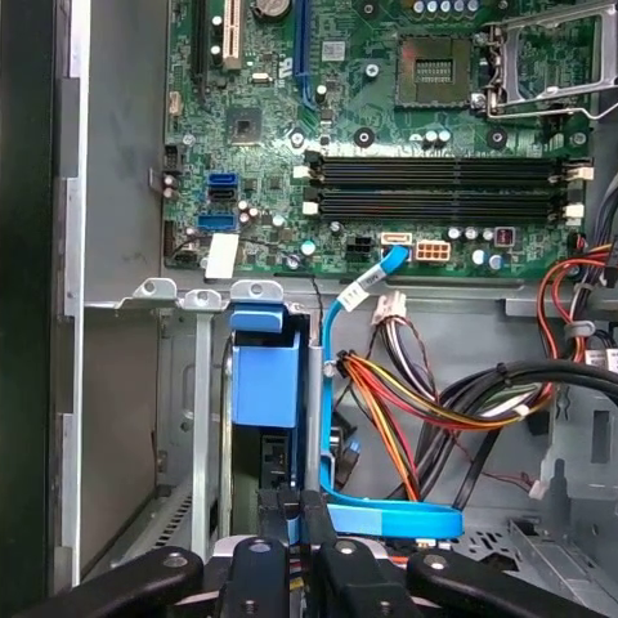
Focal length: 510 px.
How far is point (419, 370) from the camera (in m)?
0.280
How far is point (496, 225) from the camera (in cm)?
28.6
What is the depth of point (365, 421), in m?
0.317
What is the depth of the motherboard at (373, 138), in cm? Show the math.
True size: about 24.3 cm
Edges: (165, 137), (590, 140)
Apparent size = sqrt((590 - 165)^2 + (140 - 137)^2) = 425 px
Distance = focal length * true size / apparent size = 510 * 24.3 / 425 = 29.2 cm
